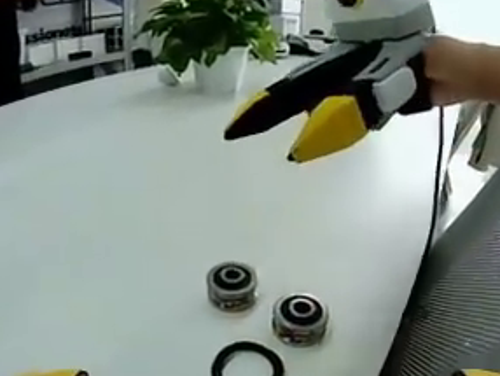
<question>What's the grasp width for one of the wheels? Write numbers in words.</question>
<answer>four centimetres</answer>
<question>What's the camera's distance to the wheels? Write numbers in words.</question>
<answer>twenty-eight centimetres</answer>
